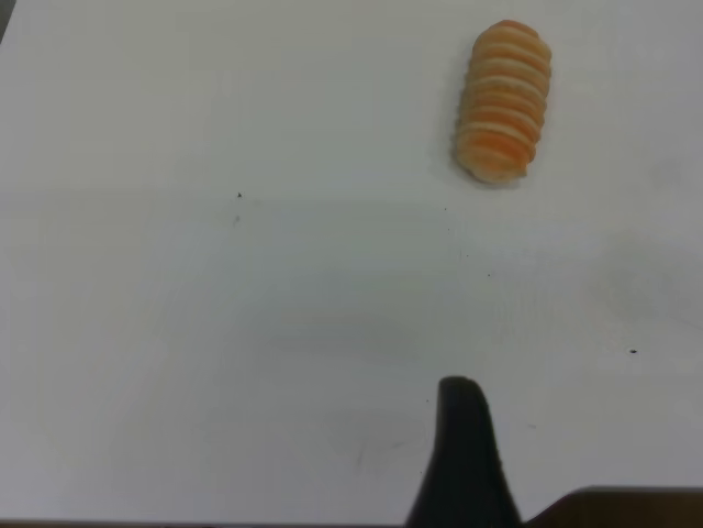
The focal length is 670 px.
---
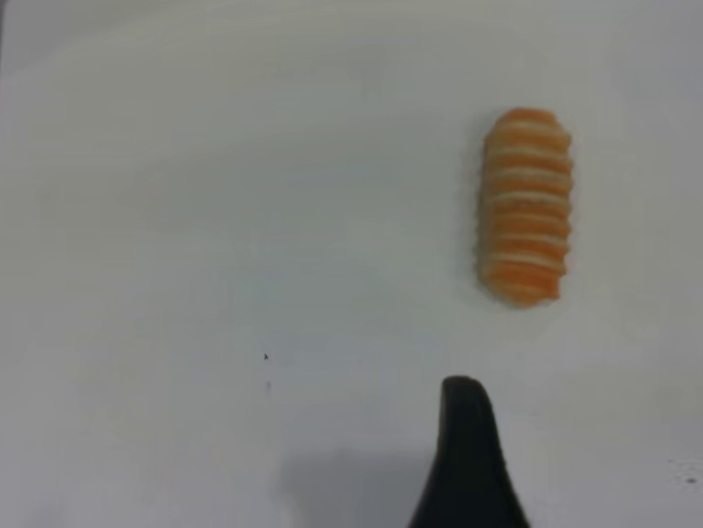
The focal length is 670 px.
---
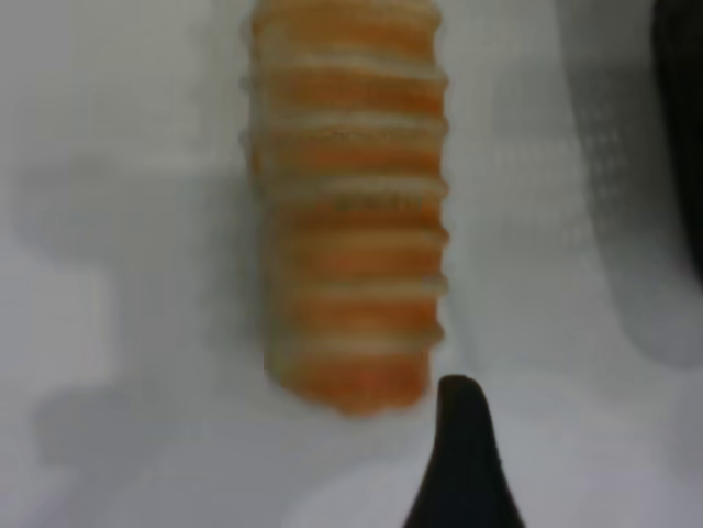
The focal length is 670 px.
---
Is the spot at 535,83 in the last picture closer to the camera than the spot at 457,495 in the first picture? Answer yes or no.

No.

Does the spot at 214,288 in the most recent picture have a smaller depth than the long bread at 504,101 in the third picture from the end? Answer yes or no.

Yes.

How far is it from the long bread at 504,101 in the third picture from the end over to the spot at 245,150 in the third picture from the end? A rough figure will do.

197 millimeters.

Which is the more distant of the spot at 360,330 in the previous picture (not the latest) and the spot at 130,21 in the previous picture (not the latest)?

The spot at 130,21 in the previous picture (not the latest).

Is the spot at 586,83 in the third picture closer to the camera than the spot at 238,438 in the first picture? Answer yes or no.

Yes.

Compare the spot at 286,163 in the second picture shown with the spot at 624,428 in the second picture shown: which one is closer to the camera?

The spot at 624,428 in the second picture shown.

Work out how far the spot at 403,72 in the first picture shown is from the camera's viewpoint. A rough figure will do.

558 millimeters.

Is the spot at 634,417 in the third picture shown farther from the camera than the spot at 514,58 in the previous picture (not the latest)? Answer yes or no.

No.

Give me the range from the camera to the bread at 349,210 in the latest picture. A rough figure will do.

207 millimeters.

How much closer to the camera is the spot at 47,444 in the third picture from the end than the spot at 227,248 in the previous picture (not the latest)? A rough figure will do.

101 millimeters.

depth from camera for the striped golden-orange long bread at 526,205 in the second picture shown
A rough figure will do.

469 millimeters.

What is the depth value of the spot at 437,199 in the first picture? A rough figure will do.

503 millimeters.

